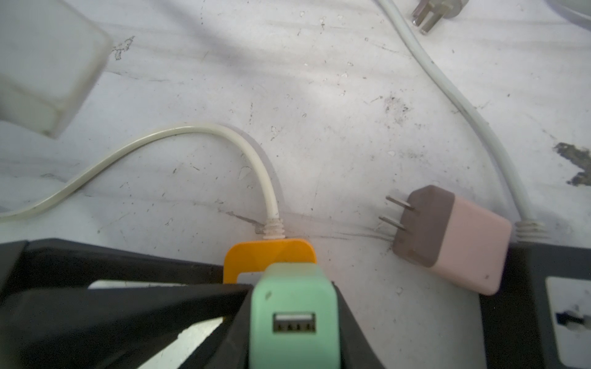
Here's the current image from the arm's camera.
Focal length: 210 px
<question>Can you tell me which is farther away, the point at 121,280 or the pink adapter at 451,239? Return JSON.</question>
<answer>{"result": "pink adapter at 451,239"}</answer>
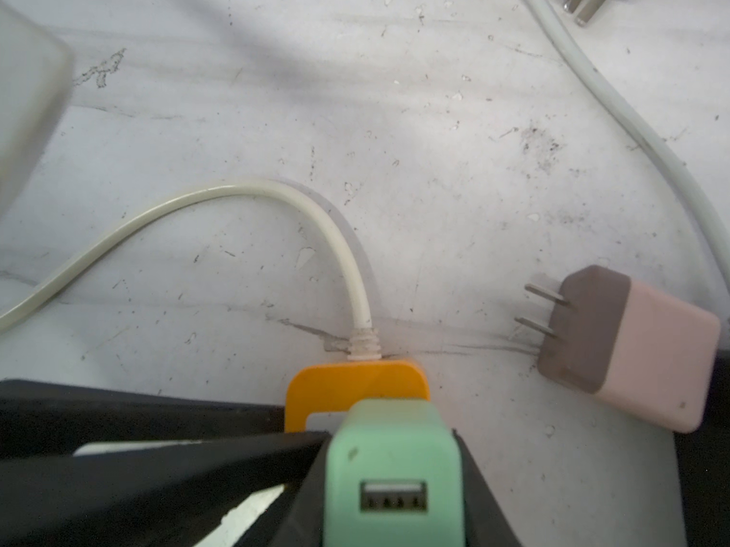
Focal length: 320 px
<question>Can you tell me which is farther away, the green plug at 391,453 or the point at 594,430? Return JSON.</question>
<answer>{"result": "point at 594,430"}</answer>
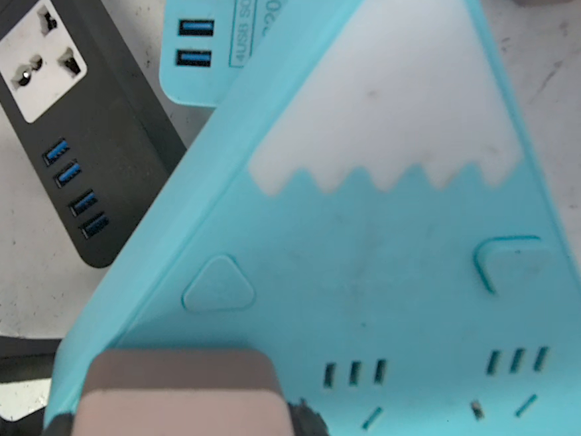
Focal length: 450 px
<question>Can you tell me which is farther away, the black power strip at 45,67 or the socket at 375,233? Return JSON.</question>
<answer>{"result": "black power strip"}</answer>
